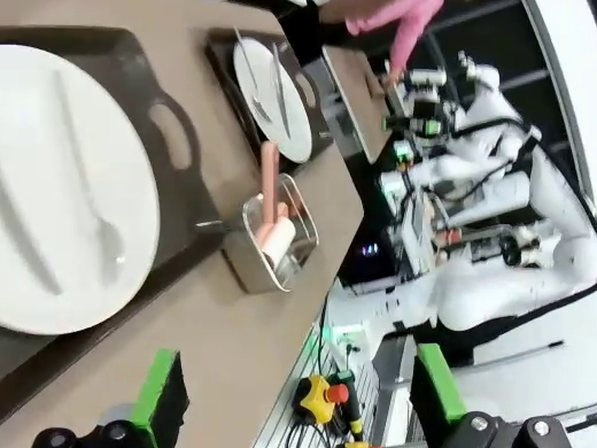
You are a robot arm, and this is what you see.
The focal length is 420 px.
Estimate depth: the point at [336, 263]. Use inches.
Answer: It's roughly 33.4 in from the lens.
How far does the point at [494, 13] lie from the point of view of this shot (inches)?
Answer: Approximately 151.5 in.
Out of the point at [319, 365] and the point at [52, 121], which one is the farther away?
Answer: The farther one is the point at [319, 365].
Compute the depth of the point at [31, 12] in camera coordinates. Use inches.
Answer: Estimated at 13.0 in.
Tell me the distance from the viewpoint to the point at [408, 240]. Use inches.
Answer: Maybe 82.8 in.
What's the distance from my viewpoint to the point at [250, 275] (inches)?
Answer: 20.3 in.
